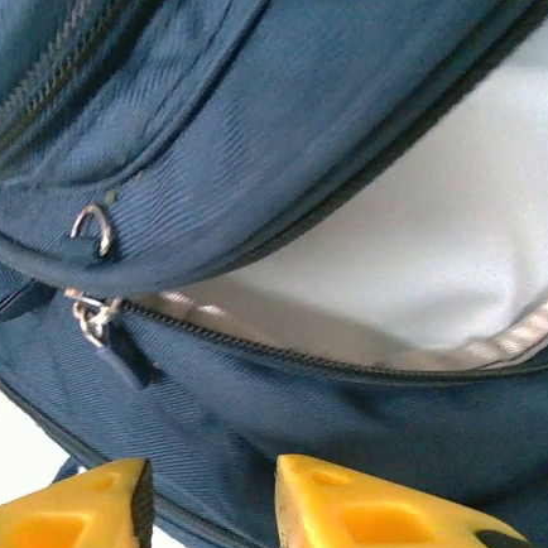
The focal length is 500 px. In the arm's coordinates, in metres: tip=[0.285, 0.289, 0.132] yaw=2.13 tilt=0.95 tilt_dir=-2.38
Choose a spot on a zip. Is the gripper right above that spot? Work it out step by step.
Zip: pixel (173, 513)
Where the gripper would land: (251, 497)
Offset right in the picture ≈ -0.024 m
Offset up in the picture ≈ -0.003 m
Picture right, in the arm's axes = (cos(yaw), sin(yaw)) = (cos(2.13), sin(2.13)) = (-0.531, 0.848)
Picture up, in the arm's axes = (-sin(yaw), cos(yaw)) = (-0.848, -0.531)
Move = offset right * picture right + offset up * picture up = -0.024 * (-0.531, 0.848) + (-0.003) * (-0.848, -0.531) = (0.015, -0.019) m
Target = tip + move = (0.285, 0.289) + (0.015, -0.019) = (0.300, 0.270) m
Distance to move = sqrt(0.015^2 + (-0.019)^2) = 0.024 m
Lined up (within 0.02 m)? 0.024 >= 0.02, so no
